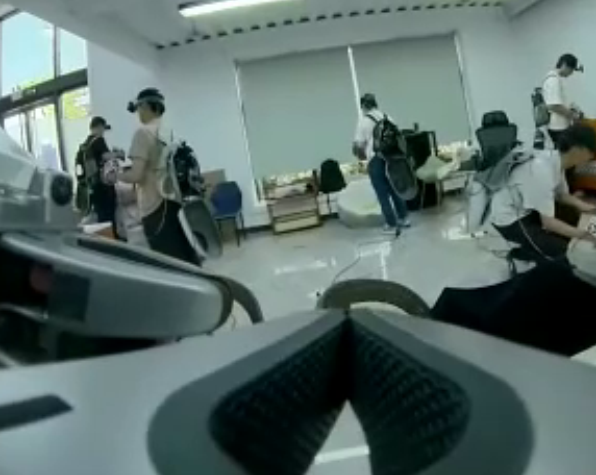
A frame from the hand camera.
Nearer to camera: the surface at (128, 215), or the bag at (549, 307)? bag at (549, 307)
Depth to the surface at (80, 65), please. In feet, please. Roughly is fine. Digits only. 15
So how far away from us is the surface at (232, 273) in this picture? In feet, please. Roughly is fine. Digits only. 11
distance from camera to the surface at (469, 59)? In feet, please. Roughly is fine. Digits only. 12
please estimate depth for the surface at (492, 230)
In feet, please. Roughly is fine. Digits only. 9
How much distance separates the camera from the surface at (84, 190)? In feet, please. Roughly is fine. Digits only. 12
The surface at (261, 153) — depth? In feet, please. Roughly is fine. Digits only. 15
